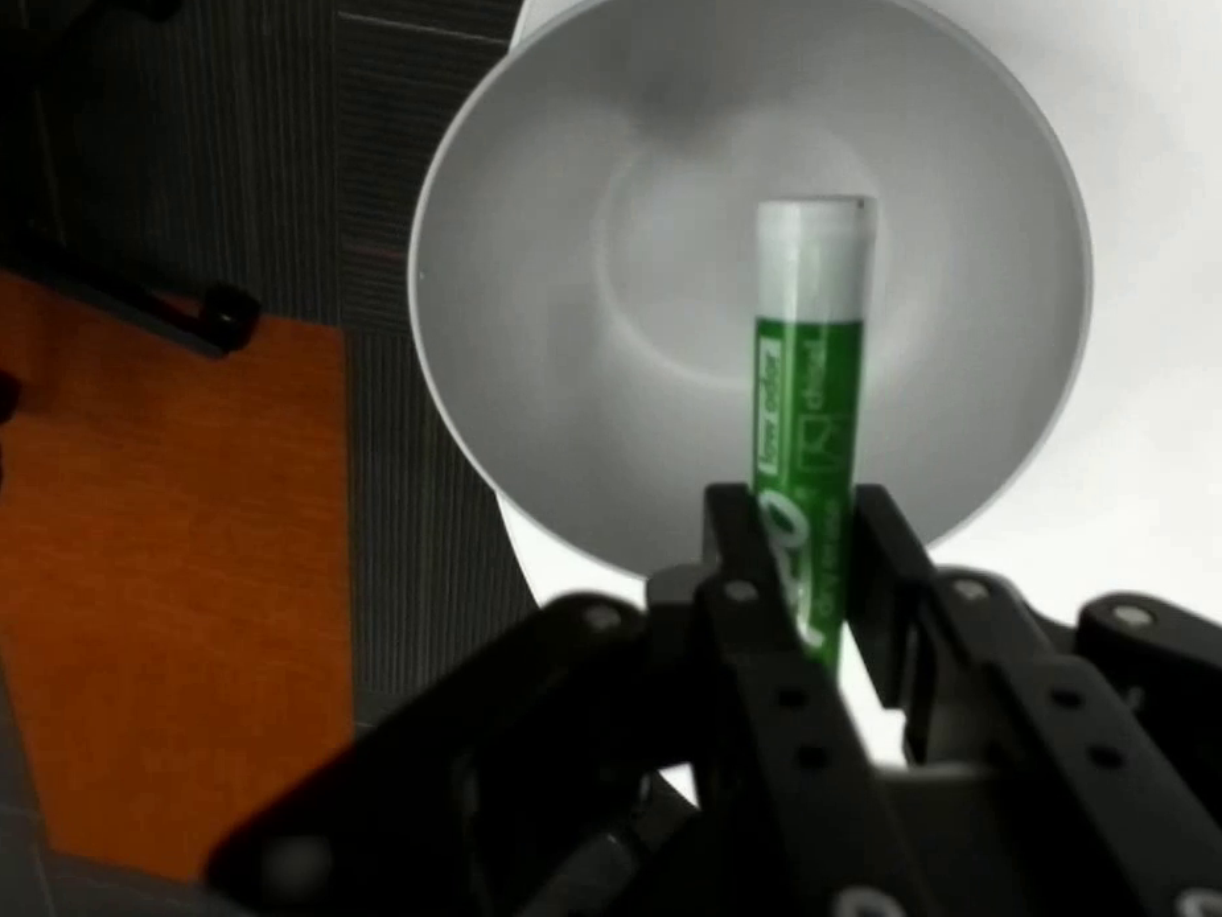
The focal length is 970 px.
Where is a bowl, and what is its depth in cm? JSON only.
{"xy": [518, 323], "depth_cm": 31.5}
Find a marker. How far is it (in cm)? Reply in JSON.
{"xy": [807, 402], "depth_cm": 15.8}
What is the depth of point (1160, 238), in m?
0.290
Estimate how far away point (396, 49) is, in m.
1.012
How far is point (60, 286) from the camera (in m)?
1.123
